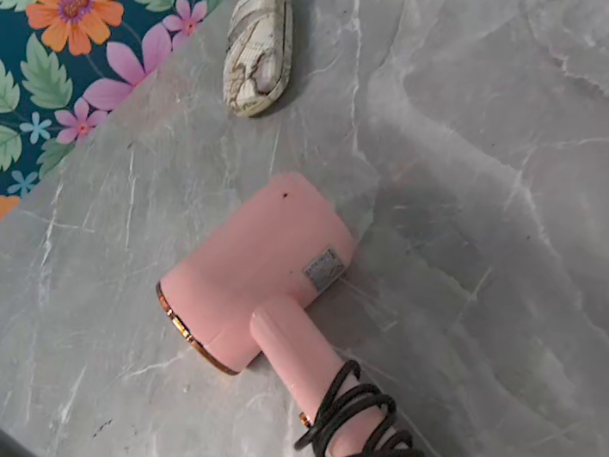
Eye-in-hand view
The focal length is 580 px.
**which is deeper the point at 239,244 or the point at 105,27
Options: the point at 239,244 | the point at 105,27**
the point at 105,27

**which is deeper the point at 329,79 or the point at 483,382
Options: the point at 329,79 | the point at 483,382**
the point at 329,79

**which is deeper the point at 310,3 or the point at 293,146
Options: the point at 310,3 | the point at 293,146**
the point at 310,3

**Need depth of the point at 311,62 from the camera.
Options: 33.9 in | 79.6 in | 22.1 in | 51.9 in**
22.1 in

